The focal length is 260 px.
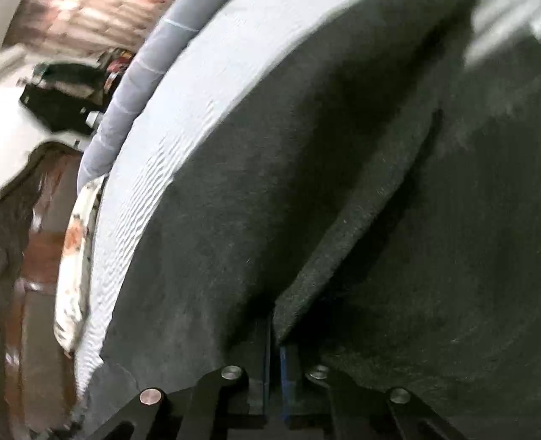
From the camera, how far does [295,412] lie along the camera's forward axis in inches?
2.29

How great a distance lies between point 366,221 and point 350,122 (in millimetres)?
54

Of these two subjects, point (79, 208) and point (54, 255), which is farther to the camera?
point (54, 255)

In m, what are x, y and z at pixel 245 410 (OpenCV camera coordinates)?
(-0.007, 0.053, 0.058)

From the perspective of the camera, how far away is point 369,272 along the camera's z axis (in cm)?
11.6

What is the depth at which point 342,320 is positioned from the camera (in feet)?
0.375

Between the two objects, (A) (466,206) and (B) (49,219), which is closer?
(A) (466,206)

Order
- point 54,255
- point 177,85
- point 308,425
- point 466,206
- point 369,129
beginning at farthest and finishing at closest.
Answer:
1. point 54,255
2. point 177,85
3. point 369,129
4. point 466,206
5. point 308,425

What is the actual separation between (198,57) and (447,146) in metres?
0.570

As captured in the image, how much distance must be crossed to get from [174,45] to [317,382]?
100.6 centimetres

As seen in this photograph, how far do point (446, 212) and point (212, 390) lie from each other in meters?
0.120

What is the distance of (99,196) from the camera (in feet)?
2.915

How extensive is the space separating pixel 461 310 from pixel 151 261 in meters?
0.199

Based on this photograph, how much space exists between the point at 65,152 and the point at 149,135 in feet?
5.094

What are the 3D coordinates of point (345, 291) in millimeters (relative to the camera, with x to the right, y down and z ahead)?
(36, 34, 119)

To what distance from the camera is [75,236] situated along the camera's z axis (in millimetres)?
706

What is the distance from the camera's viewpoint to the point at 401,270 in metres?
0.107

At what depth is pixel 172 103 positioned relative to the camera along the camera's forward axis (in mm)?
481

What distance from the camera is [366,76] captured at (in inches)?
5.04

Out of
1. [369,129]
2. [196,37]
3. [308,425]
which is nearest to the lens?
[308,425]

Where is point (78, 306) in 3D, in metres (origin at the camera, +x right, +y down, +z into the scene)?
(-0.539, 0.219, 0.552)

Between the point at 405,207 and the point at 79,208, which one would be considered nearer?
the point at 405,207

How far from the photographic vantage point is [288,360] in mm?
83
